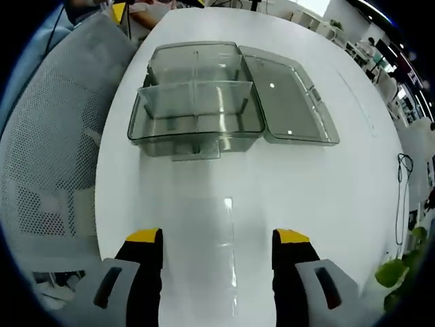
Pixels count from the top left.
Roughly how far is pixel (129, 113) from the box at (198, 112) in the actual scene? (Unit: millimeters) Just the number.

98

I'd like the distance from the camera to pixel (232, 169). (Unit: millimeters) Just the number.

150

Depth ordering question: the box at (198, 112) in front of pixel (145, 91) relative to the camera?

No.

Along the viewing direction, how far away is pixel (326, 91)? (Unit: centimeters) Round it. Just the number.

21

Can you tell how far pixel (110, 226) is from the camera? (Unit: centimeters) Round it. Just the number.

12

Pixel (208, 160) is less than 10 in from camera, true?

Yes.

